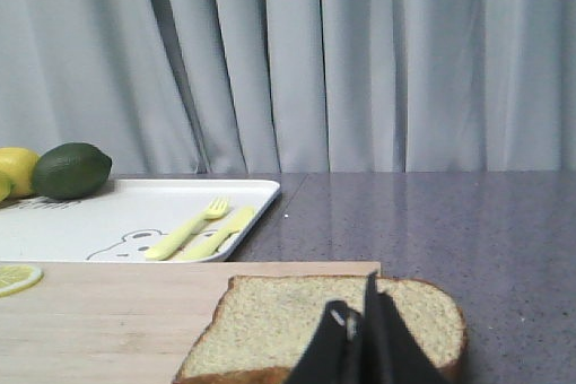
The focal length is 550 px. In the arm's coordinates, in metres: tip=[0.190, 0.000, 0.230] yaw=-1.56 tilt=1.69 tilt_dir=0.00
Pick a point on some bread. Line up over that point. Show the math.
Bread: at (267, 316)
Going straight down, the gripper lands: below the image
Offset right in the image ≈ -0.055 m
Offset up in the image ≈ 0.181 m
Image right, in the arm's axes = (cos(yaw), sin(yaw)) = (cos(-1.56), sin(-1.56)) = (0.011, -1.000)
Image up, in the arm's axes = (-sin(yaw), cos(yaw)) = (1.000, 0.011)
Move = offset right × image right + offset up × image up = -0.055 × (0.011, -1.000) + 0.181 × (1.000, 0.011) = (0.180, 0.057) m
Target = tip + move = (0.190, 0.000) + (0.180, 0.057) = (0.370, 0.057) m
Distance to move = √(0.180² + 0.057²) = 0.189 m
Already lined up (within 0.02 m)? 0.189 ≥ 0.02, so no
